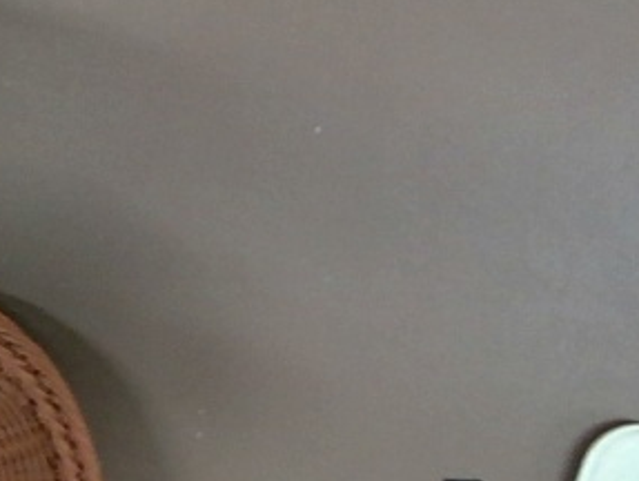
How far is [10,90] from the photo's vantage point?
52.0cm

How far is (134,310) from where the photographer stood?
0.520m

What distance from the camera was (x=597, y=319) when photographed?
0.520 meters

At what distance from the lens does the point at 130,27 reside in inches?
20.43

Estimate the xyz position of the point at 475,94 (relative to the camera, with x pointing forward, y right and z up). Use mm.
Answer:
(519, 92, 87)

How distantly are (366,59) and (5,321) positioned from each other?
10.16 inches

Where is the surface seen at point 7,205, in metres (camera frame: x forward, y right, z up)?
(0.520, -0.193, 0.021)

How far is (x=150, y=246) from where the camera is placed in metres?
0.520

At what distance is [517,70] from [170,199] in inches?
8.71

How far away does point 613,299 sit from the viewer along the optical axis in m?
0.520

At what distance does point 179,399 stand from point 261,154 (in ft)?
0.512

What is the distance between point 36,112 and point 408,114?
22.7 cm

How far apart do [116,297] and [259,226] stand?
97 millimetres

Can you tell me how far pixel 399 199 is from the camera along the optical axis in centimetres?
51.9

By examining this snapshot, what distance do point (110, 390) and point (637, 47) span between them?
37.5 centimetres

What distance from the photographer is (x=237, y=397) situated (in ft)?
1.709

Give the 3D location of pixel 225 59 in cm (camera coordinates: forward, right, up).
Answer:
(51.9, -5.7, 11.0)

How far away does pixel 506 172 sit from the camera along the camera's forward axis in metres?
0.519
